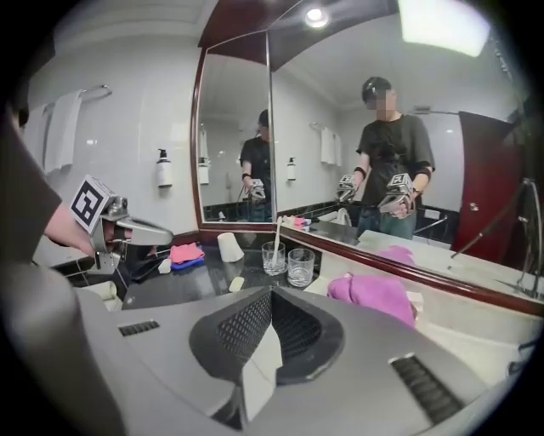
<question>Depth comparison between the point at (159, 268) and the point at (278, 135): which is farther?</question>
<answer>The point at (278, 135)</answer>
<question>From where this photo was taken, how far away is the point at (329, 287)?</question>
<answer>0.257 m</answer>
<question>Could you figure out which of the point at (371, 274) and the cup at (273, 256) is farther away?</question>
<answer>The cup at (273, 256)</answer>
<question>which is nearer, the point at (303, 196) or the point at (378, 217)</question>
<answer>The point at (378, 217)</answer>
